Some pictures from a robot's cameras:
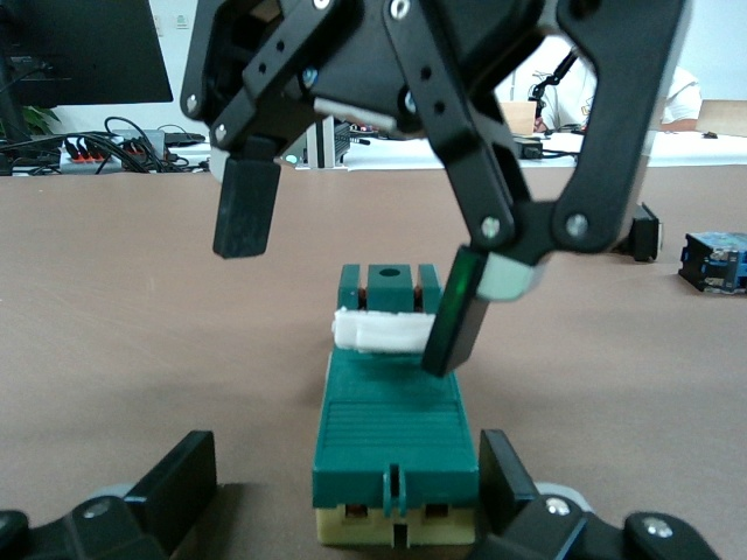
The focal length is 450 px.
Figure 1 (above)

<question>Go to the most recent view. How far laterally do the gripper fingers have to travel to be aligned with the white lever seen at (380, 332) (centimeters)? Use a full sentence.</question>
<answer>To be in line with the white lever seen at (380, 332), the fingertips should slide 1.1 centimetres to the right.</answer>
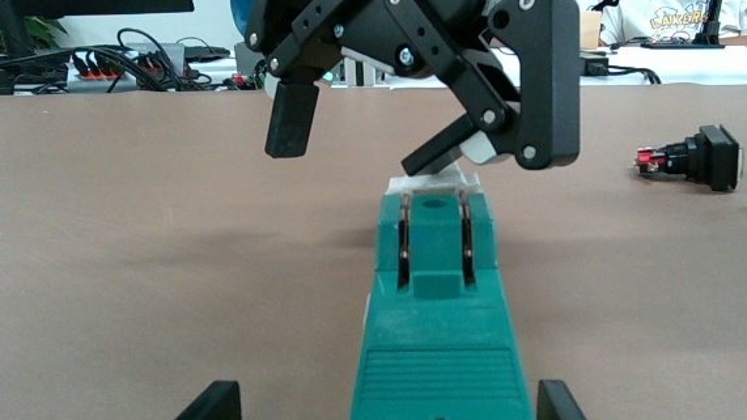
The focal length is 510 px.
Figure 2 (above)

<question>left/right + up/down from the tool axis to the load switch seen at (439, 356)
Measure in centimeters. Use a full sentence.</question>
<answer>To center the load switch seen at (439, 356) on the tool axis, the gripper moves 1.5 centimetres to the right and 2.7 centimetres up.</answer>
